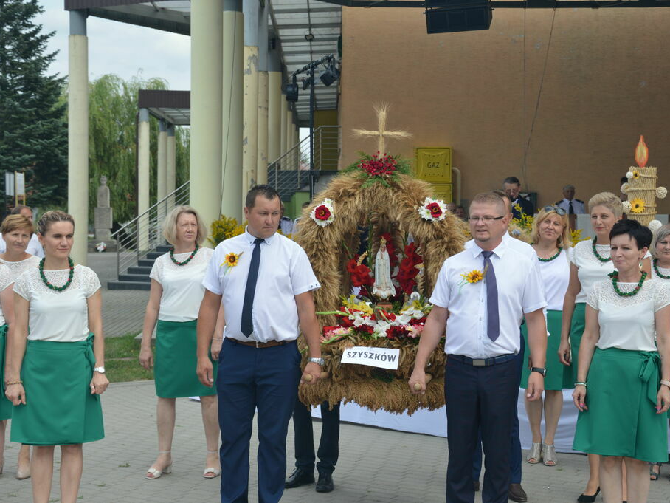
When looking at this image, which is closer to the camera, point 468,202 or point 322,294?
point 322,294

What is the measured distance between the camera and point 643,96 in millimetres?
16927

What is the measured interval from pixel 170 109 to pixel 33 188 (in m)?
17.5

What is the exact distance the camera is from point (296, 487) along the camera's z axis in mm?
6308

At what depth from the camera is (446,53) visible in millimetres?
17151

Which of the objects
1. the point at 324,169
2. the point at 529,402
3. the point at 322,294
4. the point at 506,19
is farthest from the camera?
the point at 324,169

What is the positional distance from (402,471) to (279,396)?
2232 millimetres

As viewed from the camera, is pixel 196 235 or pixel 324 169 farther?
pixel 324 169

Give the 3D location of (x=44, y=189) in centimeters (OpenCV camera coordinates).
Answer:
(-1706, -364, 4809)

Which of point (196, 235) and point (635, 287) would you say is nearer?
point (635, 287)

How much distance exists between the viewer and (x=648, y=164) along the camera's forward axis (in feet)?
55.7

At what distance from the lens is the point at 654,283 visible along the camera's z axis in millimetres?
4944

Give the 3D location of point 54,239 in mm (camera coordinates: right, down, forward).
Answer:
(-1749, -73, 5098)

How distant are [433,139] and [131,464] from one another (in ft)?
38.6

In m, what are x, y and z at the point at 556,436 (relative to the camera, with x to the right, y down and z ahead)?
(2.06, 1.72, 7.57)

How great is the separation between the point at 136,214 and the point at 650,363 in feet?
126

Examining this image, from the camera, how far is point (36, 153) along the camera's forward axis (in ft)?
156

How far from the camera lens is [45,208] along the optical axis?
50069 mm

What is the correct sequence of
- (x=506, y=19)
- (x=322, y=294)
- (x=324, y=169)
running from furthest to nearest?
(x=324, y=169) → (x=506, y=19) → (x=322, y=294)

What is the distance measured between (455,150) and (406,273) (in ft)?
38.2

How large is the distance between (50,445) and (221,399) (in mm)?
1095

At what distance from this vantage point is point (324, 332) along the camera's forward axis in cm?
575

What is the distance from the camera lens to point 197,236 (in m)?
6.67
